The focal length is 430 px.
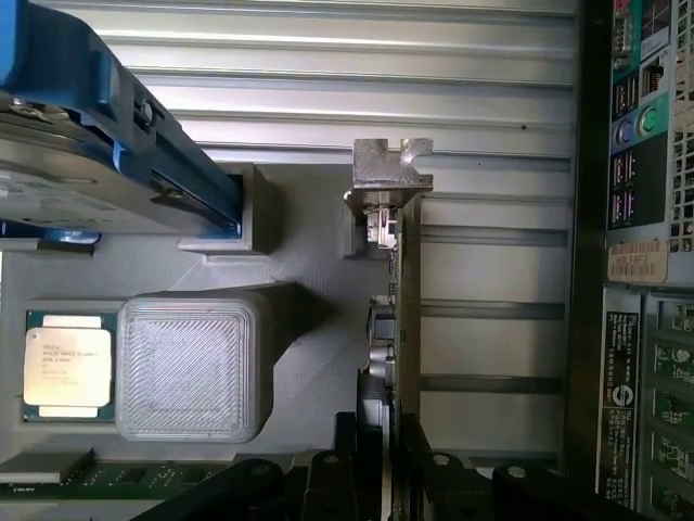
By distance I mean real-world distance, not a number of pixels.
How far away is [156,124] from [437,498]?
104 mm

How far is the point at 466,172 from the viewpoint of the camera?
0.740 feet

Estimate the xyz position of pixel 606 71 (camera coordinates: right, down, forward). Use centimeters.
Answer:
(12.8, -9.5, 20.7)

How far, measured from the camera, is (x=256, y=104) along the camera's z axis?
0.749 feet

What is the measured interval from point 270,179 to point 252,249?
5.4cm

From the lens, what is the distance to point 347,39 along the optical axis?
22.8 centimetres

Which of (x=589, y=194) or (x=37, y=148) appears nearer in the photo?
(x=37, y=148)

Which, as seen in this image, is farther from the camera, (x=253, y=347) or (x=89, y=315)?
(x=89, y=315)

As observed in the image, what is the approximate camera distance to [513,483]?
93 millimetres

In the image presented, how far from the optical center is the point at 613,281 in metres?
0.200

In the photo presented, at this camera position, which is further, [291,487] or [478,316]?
[478,316]

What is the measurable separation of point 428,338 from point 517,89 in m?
0.140

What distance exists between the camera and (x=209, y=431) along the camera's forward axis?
80 millimetres

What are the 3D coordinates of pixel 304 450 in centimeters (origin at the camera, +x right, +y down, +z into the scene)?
(-2.1, 9.4, 21.7)

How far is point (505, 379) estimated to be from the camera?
0.729 feet

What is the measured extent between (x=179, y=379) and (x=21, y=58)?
0.188 feet

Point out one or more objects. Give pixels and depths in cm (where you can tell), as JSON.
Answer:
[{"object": "square chip", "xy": [66, 366], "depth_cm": 20.1}, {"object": "hard drive", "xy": [98, 164], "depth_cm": 9.5}, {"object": "silver bracket", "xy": [389, 174], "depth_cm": 12.0}, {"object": "grey holder", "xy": [193, 369], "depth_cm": 8.0}, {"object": "gpu", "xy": [408, 325]}]

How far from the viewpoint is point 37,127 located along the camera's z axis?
0.079 meters
